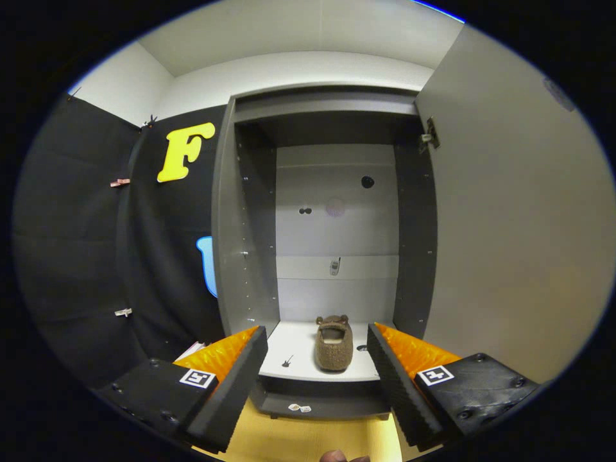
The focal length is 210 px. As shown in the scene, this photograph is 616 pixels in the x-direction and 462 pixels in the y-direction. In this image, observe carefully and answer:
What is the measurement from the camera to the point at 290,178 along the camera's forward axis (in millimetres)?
573

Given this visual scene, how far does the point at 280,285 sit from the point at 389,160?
510 mm

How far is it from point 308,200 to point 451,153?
0.386 meters

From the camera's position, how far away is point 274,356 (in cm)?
37.5

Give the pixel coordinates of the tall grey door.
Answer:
(519, 237)

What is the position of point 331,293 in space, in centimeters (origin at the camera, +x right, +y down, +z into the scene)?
(6.3, 19.6, 55.0)

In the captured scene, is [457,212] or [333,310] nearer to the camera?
[457,212]

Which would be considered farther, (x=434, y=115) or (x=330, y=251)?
(x=330, y=251)

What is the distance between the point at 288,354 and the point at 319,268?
0.883ft

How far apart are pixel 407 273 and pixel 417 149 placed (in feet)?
1.077

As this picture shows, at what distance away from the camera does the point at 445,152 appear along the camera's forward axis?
0.857 feet

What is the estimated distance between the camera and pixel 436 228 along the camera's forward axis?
32.4cm

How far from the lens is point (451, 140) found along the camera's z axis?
0.237 metres

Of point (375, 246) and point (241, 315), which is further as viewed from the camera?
point (375, 246)

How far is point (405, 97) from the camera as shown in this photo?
1.055 feet

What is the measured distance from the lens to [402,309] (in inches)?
18.05

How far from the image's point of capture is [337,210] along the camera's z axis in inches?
21.85

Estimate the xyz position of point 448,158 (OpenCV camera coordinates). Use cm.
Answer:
(21.7, -13.5, 25.8)
